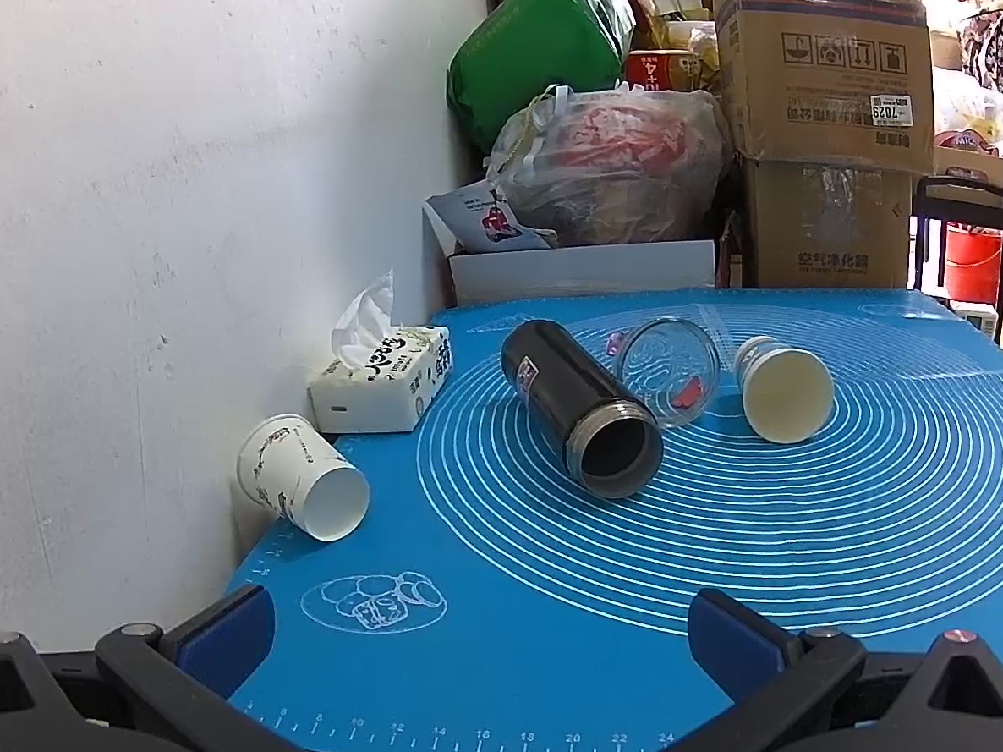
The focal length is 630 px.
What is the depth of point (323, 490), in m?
0.36
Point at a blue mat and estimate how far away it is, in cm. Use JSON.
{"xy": [780, 566], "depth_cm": 30.0}
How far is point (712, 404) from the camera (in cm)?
46.8
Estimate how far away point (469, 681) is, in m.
0.27
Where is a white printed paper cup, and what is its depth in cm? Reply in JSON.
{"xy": [304, 467], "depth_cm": 36.2}
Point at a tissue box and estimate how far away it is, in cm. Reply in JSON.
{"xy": [383, 389], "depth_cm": 48.4}
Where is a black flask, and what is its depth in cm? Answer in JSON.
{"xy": [583, 421], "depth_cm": 36.1}
